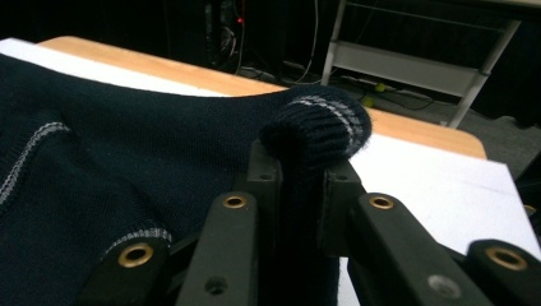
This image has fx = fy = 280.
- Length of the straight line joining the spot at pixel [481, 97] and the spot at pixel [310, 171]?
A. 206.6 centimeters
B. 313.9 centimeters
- A
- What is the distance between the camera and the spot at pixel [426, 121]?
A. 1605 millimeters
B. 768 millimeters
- A
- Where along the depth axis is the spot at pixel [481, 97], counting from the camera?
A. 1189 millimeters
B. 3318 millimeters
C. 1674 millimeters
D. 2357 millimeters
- C
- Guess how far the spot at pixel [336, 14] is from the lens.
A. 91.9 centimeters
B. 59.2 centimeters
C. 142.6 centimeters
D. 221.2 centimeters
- C
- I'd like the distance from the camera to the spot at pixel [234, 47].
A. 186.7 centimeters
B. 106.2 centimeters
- A
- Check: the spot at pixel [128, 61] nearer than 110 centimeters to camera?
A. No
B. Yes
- B
